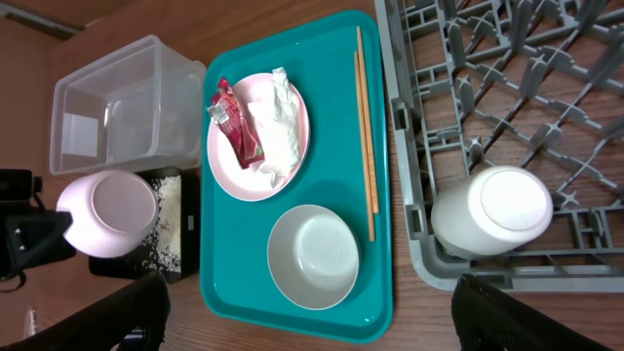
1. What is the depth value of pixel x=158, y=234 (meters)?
Approx. 0.553 meters.
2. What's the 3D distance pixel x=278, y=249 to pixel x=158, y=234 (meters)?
Approx. 0.270 meters.
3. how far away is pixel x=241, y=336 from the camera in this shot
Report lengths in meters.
Approx. 0.464 meters.
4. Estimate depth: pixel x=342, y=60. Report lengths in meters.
Approx. 0.419 meters.
